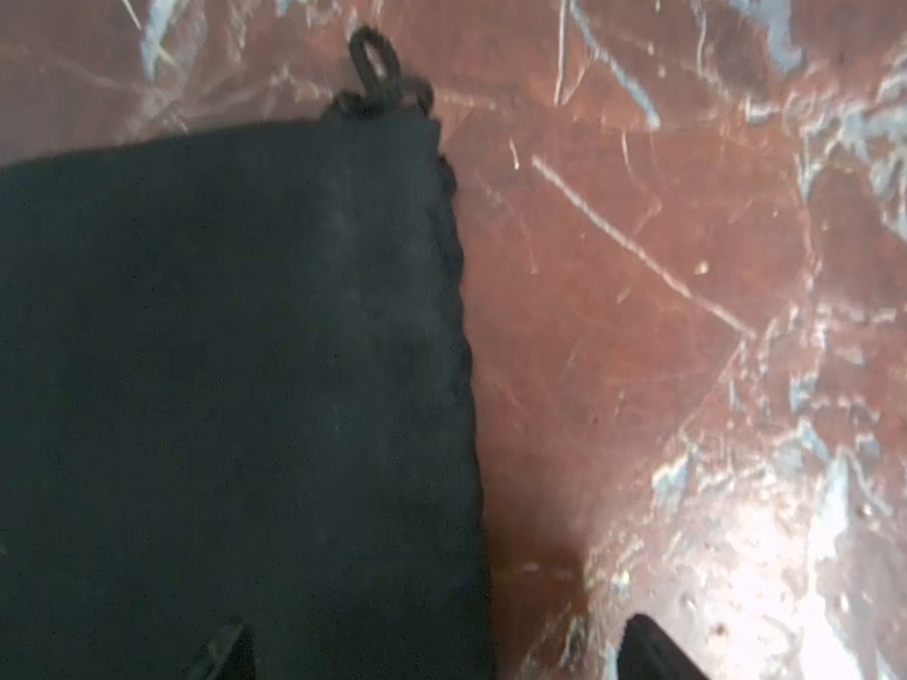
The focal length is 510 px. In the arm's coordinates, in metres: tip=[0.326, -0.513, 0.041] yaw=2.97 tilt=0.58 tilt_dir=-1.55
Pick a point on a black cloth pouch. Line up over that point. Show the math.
Black cloth pouch: pixel (90, 393)
Spot straight below the gripper: (445, 605)
Error right in the picture ≈ -0.086 m
Error up in the picture ≈ 0.043 m
Picture right, in the arm's axes = (cos(yaw), sin(yaw)) = (cos(2.97), sin(2.97)) = (-0.985, 0.171)
Picture up, in the arm's axes = (-sin(yaw), cos(yaw)) = (-0.171, -0.985)
Move = error right × picture right + error up × picture up = -0.086 × (-0.985, 0.171) + 0.043 × (-0.171, -0.985) = (0.077, -0.057) m
Goal = tip + move = (0.326, -0.513) + (0.077, -0.057) = (0.403, -0.570) m
Distance to move = √(0.077² + (-0.057)²) = 0.096 m
Already lined up (within 0.02 m)? 0.096 ≥ 0.02, so no
